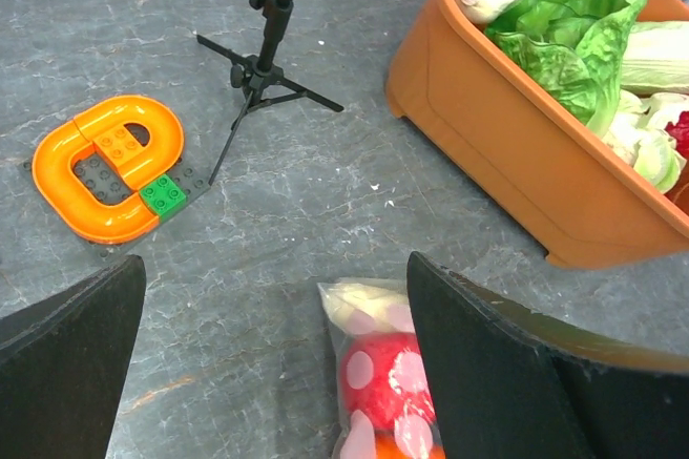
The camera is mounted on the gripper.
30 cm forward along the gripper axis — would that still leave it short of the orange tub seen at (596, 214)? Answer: no
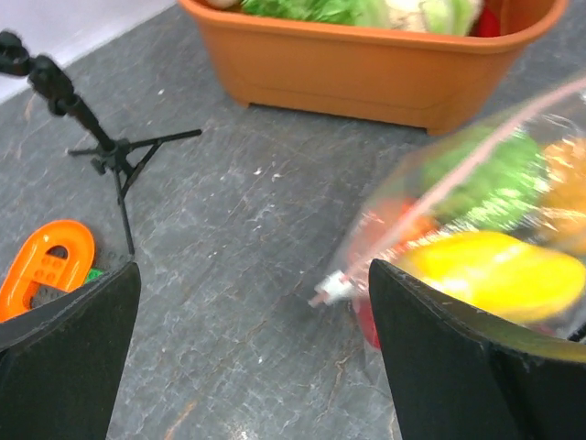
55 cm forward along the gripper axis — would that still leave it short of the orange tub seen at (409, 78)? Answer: no
